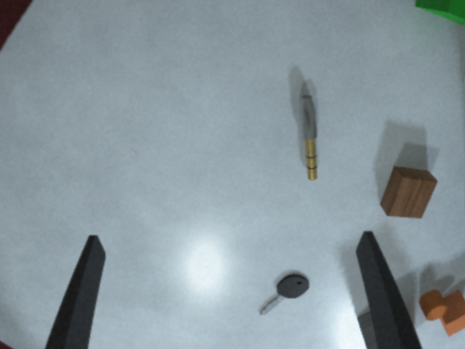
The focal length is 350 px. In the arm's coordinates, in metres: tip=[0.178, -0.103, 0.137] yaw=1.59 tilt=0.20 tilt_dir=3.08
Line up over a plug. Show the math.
Plug: at (309, 133)
Going straight down, the gripper lands at: (227, 151)
Error right in the picture: about 0.047 m
Error up in the picture: about 0.016 m
Picture right, in the arm's axes = (cos(yaw), sin(yaw)) = (cos(1.59), sin(1.59)) = (-0.019, 1.000)
Picture up, in the arm's axes = (-sin(yaw), cos(yaw)) = (-1.000, -0.019)
Move = error right * picture right + error up * picture up = 0.047 * (-0.019, 1.000) + 0.016 * (-1.000, -0.019) = (-0.017, 0.047) m
Goal = tip + move = (0.178, -0.103) + (-0.017, 0.047) = (0.161, -0.056) m
Length of the move = sqrt((-0.017)^2 + 0.047^2) = 0.050 m
Lined up to begin with (within 0.02 m)? 0.050 >= 0.02, so no
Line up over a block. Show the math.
Block: at (408, 193)
Going straight down, the gripper lands at: (227, 151)
Error right in the picture: about 0.121 m
Error up in the picture: about -0.022 m
Picture right, in the arm's axes = (cos(yaw), sin(yaw)) = (cos(1.59), sin(1.59)) = (-0.019, 1.000)
Picture up, in the arm's axes = (-sin(yaw), cos(yaw)) = (-1.000, -0.019)
Move = error right * picture right + error up * picture up = 0.121 * (-0.019, 1.000) + (-0.022) * (-1.000, -0.019) = (0.020, 0.121) m
Goal = tip + move = (0.178, -0.103) + (0.020, 0.121) = (0.198, 0.018) m
Length of the move = sqrt(0.020^2 + 0.121^2) = 0.123 m
Lined up to begin with (within 0.02 m)? 0.123 >= 0.02, so no
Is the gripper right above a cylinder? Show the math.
Cylinder: at (432, 304)
Going straight down, the gripper lands at: (227, 151)
Error right in the picture: about 0.193 m
Error up in the picture: about -0.149 m
Picture right, in the arm's axes = (cos(yaw), sin(yaw)) = (cos(1.59), sin(1.59)) = (-0.019, 1.000)
Picture up, in the arm's axes = (-sin(yaw), cos(yaw)) = (-1.000, -0.019)
Move = error right * picture right + error up * picture up = 0.193 * (-0.019, 1.000) + (-0.149) * (-1.000, -0.019) = (0.145, 0.196) m
Goal = tip + move = (0.178, -0.103) + (0.145, 0.196) = (0.323, 0.093) m
Length of the move = sqrt(0.145^2 + 0.196^2) = 0.244 m
Lined up (within 0.02 m)? 0.244 >= 0.02, so no
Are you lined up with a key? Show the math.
Key: at (288, 290)
Going straight down, the gripper lands at: (227, 151)
Error right in the picture: about 0.049 m
Error up in the picture: about -0.125 m
Picture right, in the arm's axes = (cos(yaw), sin(yaw)) = (cos(1.59), sin(1.59)) = (-0.019, 1.000)
Picture up, in the arm's axes = (-sin(yaw), cos(yaw)) = (-1.000, -0.019)
Move = error right * picture right + error up * picture up = 0.049 * (-0.019, 1.000) + (-0.125) * (-1.000, -0.019) = (0.124, 0.051) m
Goal = tip + move = (0.178, -0.103) + (0.124, 0.051) = (0.302, -0.052) m
Length of the move = sqrt(0.124^2 + 0.051^2) = 0.134 m
Lined up (within 0.02 m)? 0.134 >= 0.02, so no
